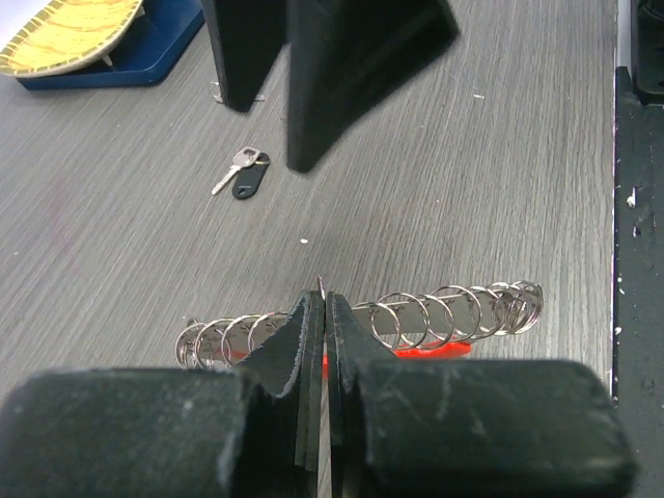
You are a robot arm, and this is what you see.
[request] Camera distance of the plain silver key at (234, 167)? Answer in a sentence.
[reply] Relative to the camera, the plain silver key at (234, 167) sits at a depth of 33.5 centimetres.
[request] I wonder if the spot at (634, 178) is further away from the camera than the black-headed key at (250, 182). Write 1 for yes and 0 for no.
[reply] 0
[request] Is the spot at (305, 139) in excess of 20 centimetres from the lens? Write 1 for yes and 0 for no.
[reply] 0
